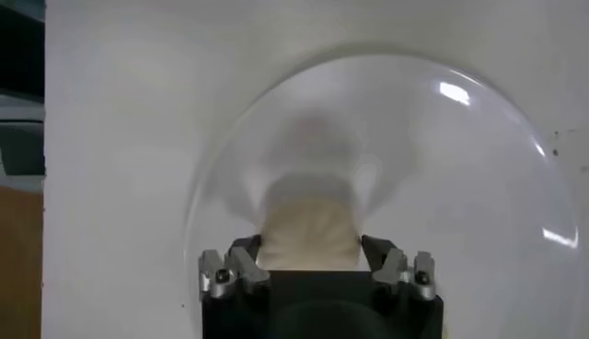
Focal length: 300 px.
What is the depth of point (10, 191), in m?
0.944
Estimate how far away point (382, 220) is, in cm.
25.5
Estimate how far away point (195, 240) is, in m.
0.241
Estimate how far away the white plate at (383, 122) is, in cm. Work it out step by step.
True size ≈ 30.9 cm
Edges: (196, 189), (569, 201)
Size in pixels = sqrt((569 - 196)^2 + (201 - 189)^2) = 373 px
Distance = focal length * true size / size in pixels = 300 * 30.9 / 373 = 24.9 cm
